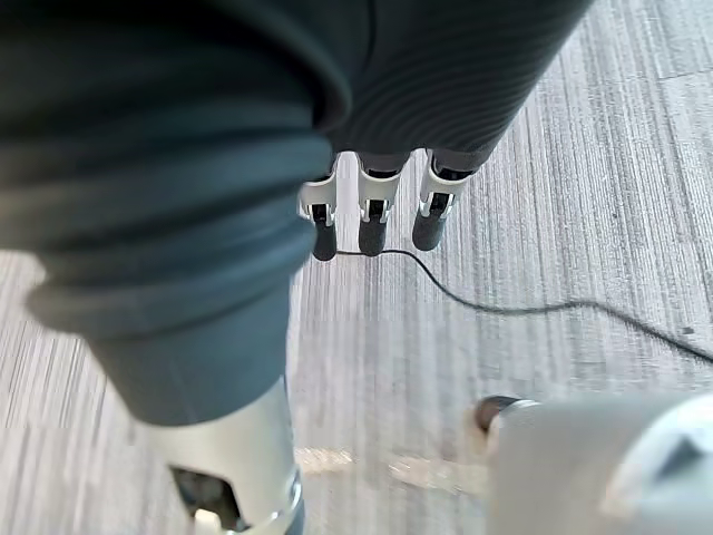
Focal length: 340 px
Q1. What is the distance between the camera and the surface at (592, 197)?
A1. 53 cm

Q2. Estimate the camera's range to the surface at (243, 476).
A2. 6 cm

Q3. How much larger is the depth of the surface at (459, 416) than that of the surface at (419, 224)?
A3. 35 cm

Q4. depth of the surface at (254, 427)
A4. 6 cm

